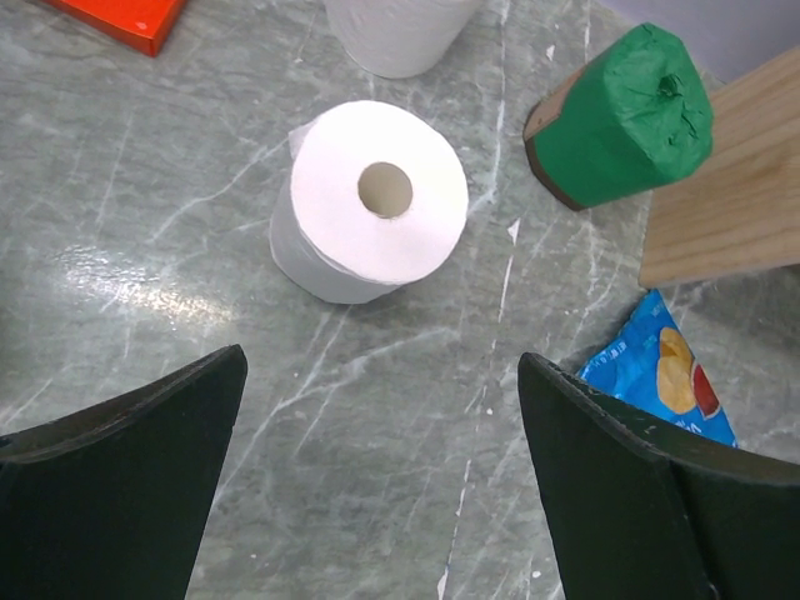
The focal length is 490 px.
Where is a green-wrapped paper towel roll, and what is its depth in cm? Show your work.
Position in the image: (623, 130)
Opposite edges: (580, 71), (667, 182)
Size in pixels = sqrt((667 - 580)^2 + (182 - 71)^2) = 141 px
Physical size: about 11.2 cm
Depth = focal length * physical size / size in pixels = 490 * 11.2 / 141 = 38.9 cm
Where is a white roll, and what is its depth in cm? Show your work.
Position in the image: (370, 215)
Opposite edges: (284, 186), (463, 226)
Size in pixels = sqrt((463 - 284)^2 + (226 - 186)^2) = 183 px
Physical size: about 11.1 cm
Depth = focal length * physical size / size in pixels = 490 * 11.1 / 183 = 29.7 cm
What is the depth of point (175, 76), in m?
0.353
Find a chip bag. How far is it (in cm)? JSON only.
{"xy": [648, 368], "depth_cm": 42.2}
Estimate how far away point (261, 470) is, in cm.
34.2
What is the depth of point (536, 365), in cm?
13.0
